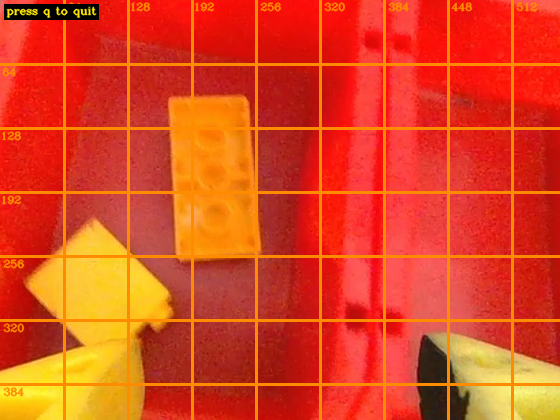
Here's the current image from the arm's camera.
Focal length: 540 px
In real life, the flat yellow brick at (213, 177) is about 63mm long.
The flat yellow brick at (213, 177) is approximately 31mm in width.
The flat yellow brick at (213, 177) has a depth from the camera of 207mm.
